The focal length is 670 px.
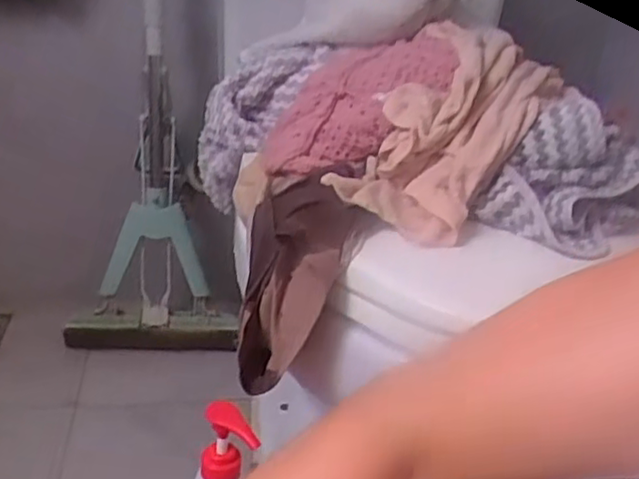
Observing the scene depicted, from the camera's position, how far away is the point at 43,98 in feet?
3.582

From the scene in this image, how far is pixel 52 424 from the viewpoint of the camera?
0.906 meters

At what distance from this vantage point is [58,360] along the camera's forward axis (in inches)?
40.85

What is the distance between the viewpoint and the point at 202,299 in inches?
43.15

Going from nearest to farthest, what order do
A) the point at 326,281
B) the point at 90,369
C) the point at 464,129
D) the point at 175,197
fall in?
the point at 326,281, the point at 464,129, the point at 90,369, the point at 175,197

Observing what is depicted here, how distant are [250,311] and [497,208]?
0.199m

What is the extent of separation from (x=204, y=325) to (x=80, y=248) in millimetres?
362

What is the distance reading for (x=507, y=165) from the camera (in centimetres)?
50.5

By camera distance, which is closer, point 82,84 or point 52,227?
point 82,84

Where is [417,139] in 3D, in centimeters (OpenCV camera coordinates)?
(7.4, -7.5, 50.5)

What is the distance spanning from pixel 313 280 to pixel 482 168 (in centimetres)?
15.1

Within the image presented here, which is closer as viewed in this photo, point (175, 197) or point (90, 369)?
point (90, 369)

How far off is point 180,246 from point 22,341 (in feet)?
0.982

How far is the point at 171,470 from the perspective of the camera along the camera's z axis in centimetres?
86.6

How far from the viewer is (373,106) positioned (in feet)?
1.802

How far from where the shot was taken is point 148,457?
2.891ft

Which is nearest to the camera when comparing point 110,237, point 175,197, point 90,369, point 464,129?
point 464,129

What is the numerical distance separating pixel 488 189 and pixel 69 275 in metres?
1.011

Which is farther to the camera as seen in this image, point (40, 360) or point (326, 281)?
point (40, 360)

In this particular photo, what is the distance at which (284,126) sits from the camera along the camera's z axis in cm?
56.5

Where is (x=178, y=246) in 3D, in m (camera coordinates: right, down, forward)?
(-0.225, 0.011, 1.075)

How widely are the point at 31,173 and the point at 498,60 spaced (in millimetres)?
936

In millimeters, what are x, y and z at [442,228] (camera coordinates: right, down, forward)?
(88, -8, 476)
